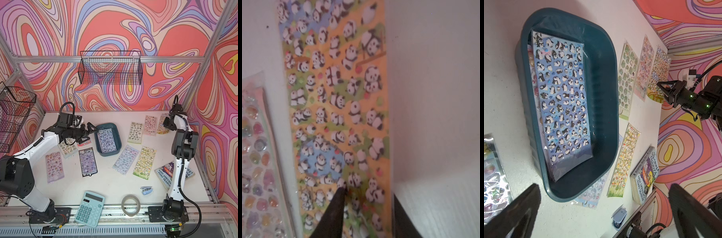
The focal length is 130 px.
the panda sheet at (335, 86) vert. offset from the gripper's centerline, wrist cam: Up: 6.6cm
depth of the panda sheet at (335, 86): 8.9cm
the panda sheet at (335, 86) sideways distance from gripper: Left: 1.9cm
